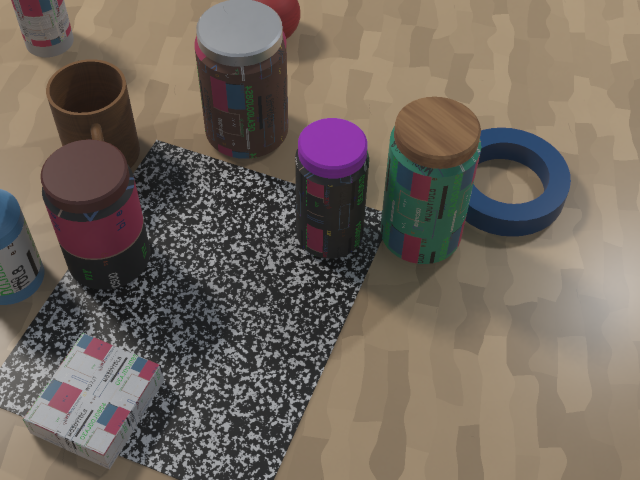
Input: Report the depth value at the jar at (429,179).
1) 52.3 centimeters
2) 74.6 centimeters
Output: 2
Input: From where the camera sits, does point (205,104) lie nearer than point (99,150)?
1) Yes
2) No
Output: 2
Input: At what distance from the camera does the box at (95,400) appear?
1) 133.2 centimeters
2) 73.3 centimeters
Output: 2
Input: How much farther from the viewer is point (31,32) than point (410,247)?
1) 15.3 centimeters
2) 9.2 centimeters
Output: 1
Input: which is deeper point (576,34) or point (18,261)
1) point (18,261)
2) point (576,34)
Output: 2
